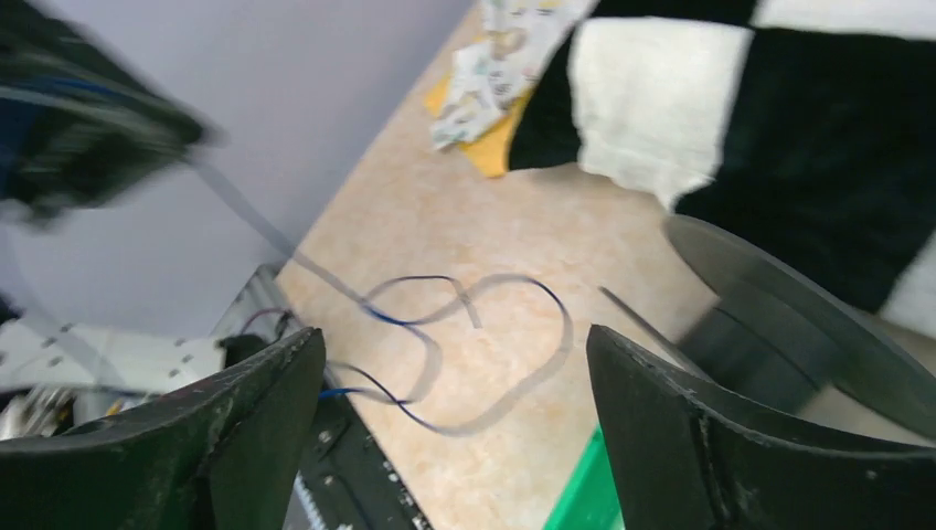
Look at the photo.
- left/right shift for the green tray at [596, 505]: 10.6cm right.
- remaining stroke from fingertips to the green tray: 1.9cm.
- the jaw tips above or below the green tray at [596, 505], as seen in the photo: Above.
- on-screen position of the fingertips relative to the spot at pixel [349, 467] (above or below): Above.
